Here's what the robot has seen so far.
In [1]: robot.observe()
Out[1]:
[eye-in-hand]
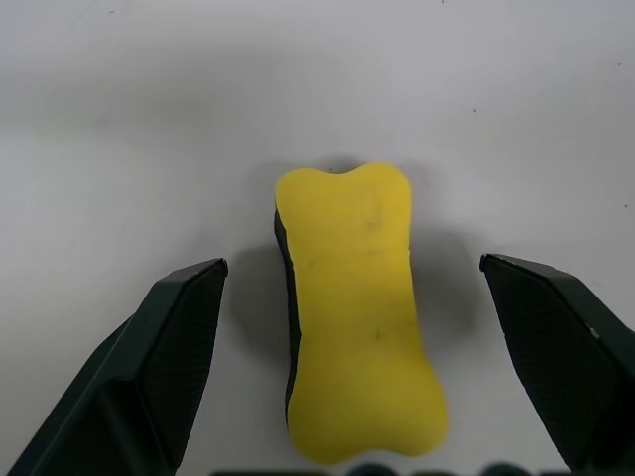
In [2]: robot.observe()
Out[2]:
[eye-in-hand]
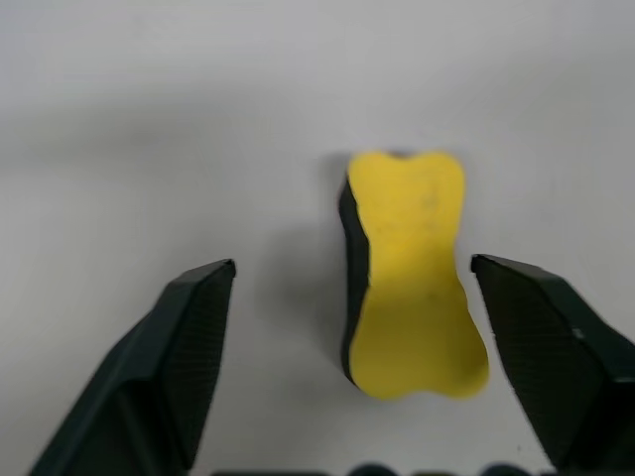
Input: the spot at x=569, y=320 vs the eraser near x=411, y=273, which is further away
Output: the eraser near x=411, y=273
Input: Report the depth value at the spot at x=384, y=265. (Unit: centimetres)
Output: 10.3 centimetres
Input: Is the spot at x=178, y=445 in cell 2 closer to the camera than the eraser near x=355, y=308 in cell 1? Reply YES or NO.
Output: YES
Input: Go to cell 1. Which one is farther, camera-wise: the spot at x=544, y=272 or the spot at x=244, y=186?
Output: the spot at x=244, y=186
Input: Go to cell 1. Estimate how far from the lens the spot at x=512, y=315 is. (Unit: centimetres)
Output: 8.6 centimetres
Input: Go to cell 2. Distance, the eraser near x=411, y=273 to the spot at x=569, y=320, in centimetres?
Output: 4.1 centimetres
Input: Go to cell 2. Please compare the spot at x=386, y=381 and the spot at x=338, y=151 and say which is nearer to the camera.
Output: the spot at x=386, y=381
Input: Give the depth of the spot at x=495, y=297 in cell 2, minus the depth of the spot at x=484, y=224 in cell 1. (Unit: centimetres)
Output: -2.1 centimetres
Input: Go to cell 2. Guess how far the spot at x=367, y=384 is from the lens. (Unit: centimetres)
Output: 9.4 centimetres
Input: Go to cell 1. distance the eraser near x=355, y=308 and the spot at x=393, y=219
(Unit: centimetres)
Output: 2.4 centimetres
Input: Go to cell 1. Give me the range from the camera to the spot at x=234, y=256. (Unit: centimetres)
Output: 10.9 centimetres
